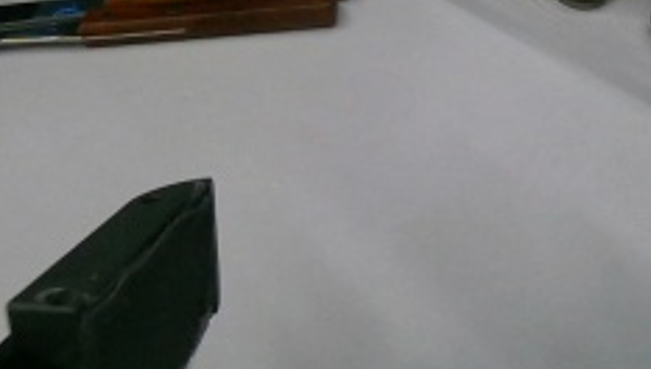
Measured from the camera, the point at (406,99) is 7.9 in away.
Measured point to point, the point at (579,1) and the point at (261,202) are 5.6 in apart.
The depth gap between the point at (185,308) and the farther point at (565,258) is 2.7 in.
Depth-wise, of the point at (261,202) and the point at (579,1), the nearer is the point at (261,202).
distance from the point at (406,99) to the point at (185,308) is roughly 5.2 in
